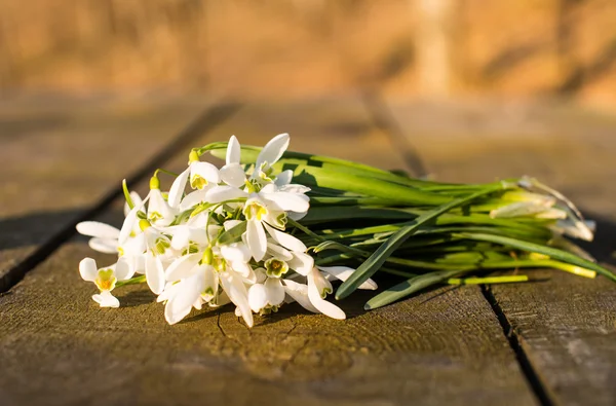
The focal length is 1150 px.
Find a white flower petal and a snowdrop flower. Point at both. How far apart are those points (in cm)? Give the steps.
White flower petal: pixel (346, 274), depth: about 36.5 cm
Snowdrop flower: pixel (270, 217), depth: about 34.8 cm
Gap across the image: about 3.0 cm
Depth gap = 36.5 - 34.8 = 1.7 cm
Distance = sqrt(gap across the image^2 + depth gap^2) = sqrt(3.0^2 + 1.7^2) = 3.4 cm
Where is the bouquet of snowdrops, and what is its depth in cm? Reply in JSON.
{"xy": [323, 232], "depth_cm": 38.8}
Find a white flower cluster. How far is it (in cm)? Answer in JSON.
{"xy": [217, 241], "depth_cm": 34.5}
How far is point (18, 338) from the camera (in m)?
0.352
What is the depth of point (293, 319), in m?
0.368
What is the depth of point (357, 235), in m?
0.389
